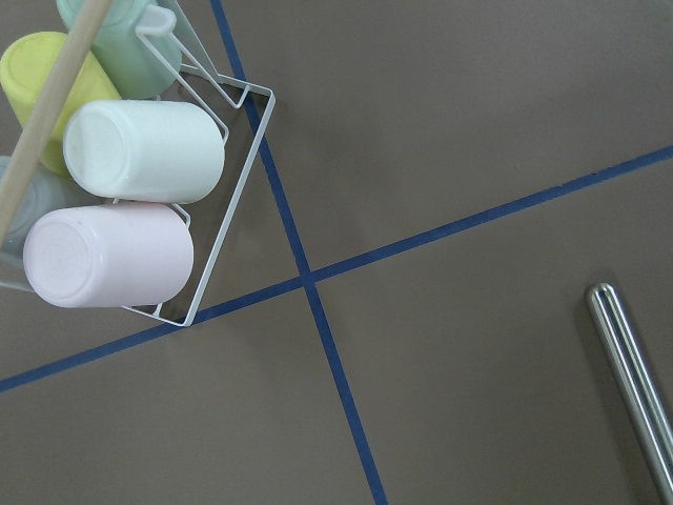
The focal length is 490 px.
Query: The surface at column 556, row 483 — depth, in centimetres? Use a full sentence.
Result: The range from the camera to the surface at column 556, row 483 is 38.5 centimetres.
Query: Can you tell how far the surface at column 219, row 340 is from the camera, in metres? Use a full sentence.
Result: From the lens, the surface at column 219, row 340 is about 0.427 metres away.
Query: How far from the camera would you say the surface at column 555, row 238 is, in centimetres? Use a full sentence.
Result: The surface at column 555, row 238 sits 41.7 centimetres from the camera.
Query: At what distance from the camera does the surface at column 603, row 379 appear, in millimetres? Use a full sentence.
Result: From the lens, the surface at column 603, row 379 is about 396 millimetres away.
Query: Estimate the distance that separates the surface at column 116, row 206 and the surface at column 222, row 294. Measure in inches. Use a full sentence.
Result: Measured in 3D, the distance from the surface at column 116, row 206 to the surface at column 222, row 294 is 5.7 inches.
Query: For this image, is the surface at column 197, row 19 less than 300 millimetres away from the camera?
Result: no
